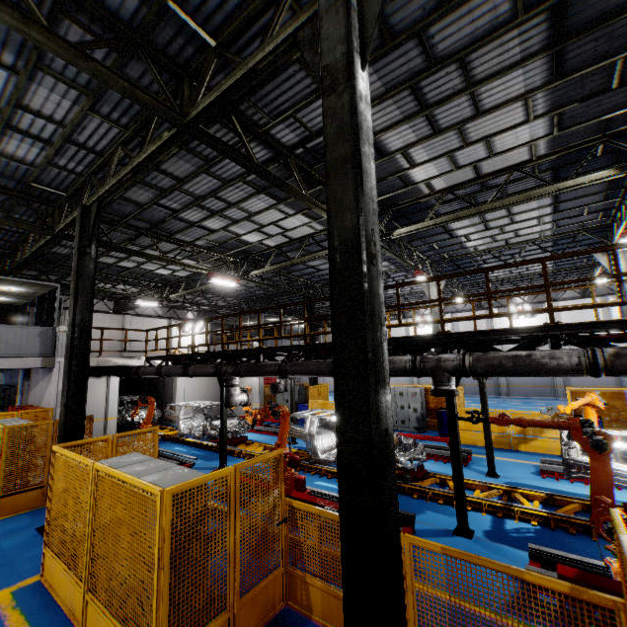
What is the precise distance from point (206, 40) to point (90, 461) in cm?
718

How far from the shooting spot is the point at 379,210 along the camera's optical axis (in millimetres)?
11794

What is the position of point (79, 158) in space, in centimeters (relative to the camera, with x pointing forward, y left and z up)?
(838, 620, 410)

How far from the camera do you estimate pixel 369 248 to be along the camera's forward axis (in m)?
3.18

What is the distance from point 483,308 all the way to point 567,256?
26405mm

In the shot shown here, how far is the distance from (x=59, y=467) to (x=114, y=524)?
2367mm

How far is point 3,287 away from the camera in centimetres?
1306

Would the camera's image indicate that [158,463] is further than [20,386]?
No

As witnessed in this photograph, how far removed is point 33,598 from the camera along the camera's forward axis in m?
5.13

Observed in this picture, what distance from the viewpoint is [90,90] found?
20.9 feet

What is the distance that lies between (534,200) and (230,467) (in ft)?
42.8

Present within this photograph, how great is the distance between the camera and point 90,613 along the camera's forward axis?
437 cm

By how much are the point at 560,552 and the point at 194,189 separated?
12130mm

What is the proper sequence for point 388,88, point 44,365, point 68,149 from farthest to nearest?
point 44,365
point 68,149
point 388,88

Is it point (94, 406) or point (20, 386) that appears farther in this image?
point (94, 406)

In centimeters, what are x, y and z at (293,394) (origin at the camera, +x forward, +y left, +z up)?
(1466, 92, -376)

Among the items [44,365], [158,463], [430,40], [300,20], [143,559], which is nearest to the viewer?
[143,559]

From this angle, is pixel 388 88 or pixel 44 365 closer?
pixel 388 88

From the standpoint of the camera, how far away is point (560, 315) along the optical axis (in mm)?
26322

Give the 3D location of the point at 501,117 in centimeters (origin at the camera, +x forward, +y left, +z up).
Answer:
(743, -441, 462)

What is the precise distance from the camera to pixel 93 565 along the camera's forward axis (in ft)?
14.7

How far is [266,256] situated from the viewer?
1645 centimetres

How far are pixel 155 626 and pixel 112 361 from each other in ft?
43.3
